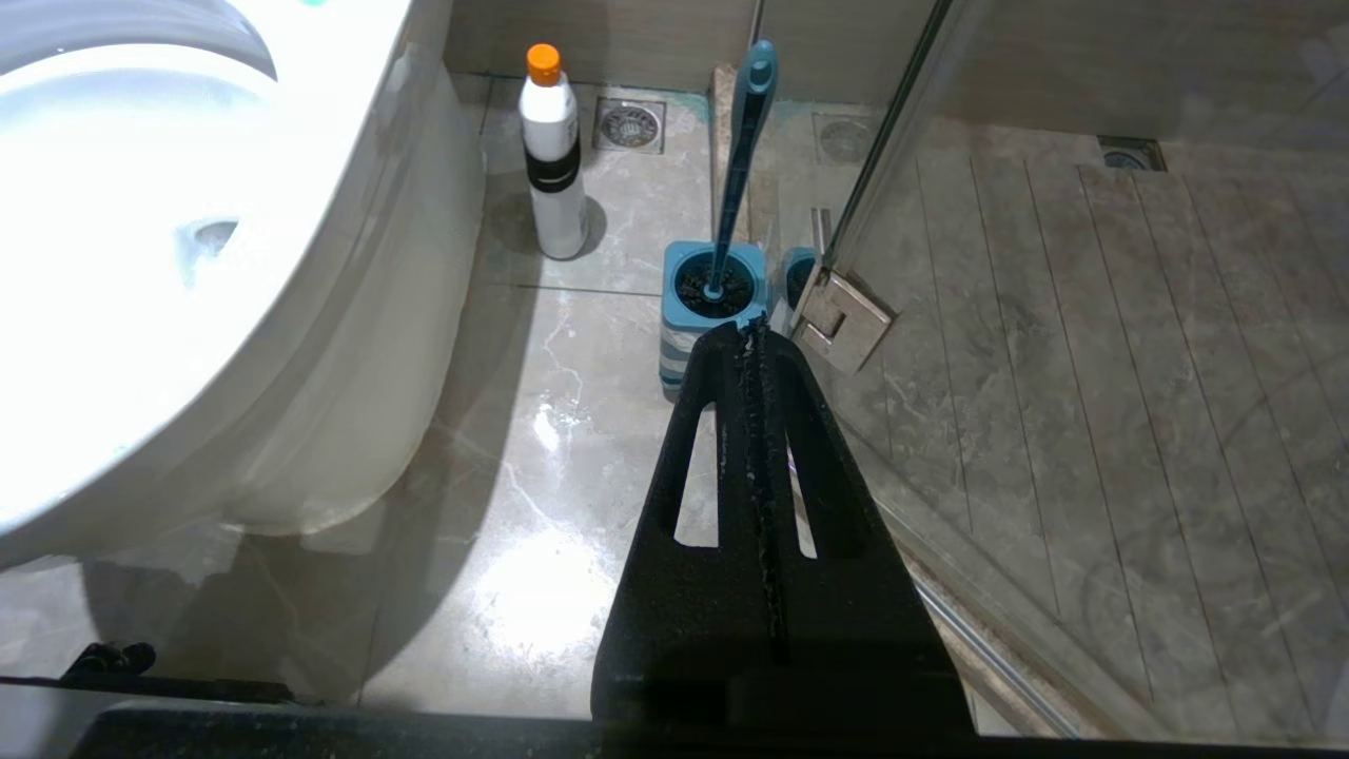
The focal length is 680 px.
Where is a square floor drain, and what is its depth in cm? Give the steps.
Pixel: (629, 119)
Endpoints: (595, 123), (662, 128)
Span in pixels = √((662 − 595)² + (128 − 123)²) = 67 px
Actual span ≈ 9.3 cm
Distance from the camera = focal length × actual span / span in pixels = 680 × 9.3 / 67 = 94.4 cm
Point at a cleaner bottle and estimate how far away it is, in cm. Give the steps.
Pixel: (550, 130)
Endpoints: (525, 154), (579, 149)
Span in pixels = √((579 − 525)² + (154 − 149)²) = 54 px
Actual span ≈ 5.6 cm
Distance from the camera = focal length × actual span / span in pixels = 680 × 5.6 / 54 = 70.5 cm
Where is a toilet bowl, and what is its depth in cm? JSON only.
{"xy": [180, 228], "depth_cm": 56.9}
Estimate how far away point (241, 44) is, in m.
0.481
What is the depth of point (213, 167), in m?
0.550
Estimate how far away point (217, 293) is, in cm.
34.6
